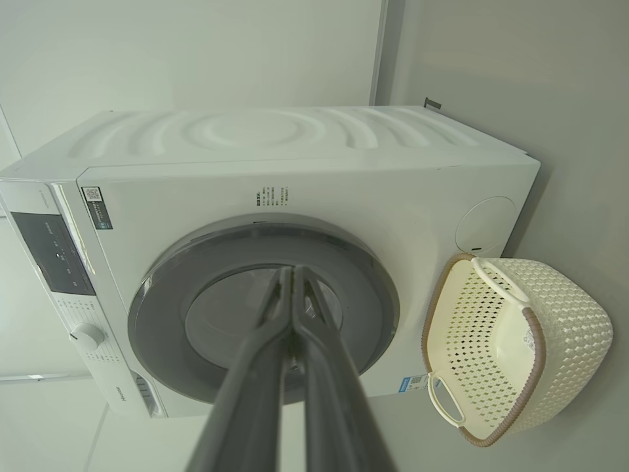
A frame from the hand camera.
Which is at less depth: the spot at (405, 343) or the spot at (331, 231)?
spot at (331, 231)
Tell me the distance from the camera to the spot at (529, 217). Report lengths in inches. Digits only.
21.7
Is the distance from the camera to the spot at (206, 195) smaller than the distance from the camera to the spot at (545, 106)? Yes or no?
yes
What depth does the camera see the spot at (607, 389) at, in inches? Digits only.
16.9
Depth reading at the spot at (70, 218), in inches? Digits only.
15.2
